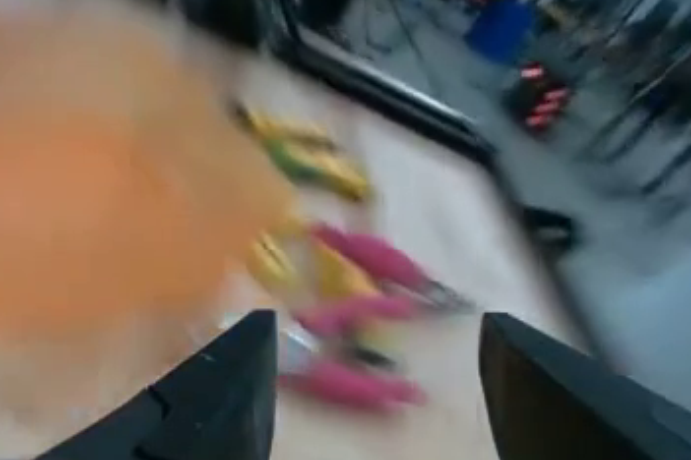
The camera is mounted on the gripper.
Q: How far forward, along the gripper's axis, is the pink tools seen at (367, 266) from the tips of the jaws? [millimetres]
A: 283 millimetres.
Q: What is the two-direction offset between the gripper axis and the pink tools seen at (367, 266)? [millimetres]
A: 19 millimetres to the right, 113 millimetres down.
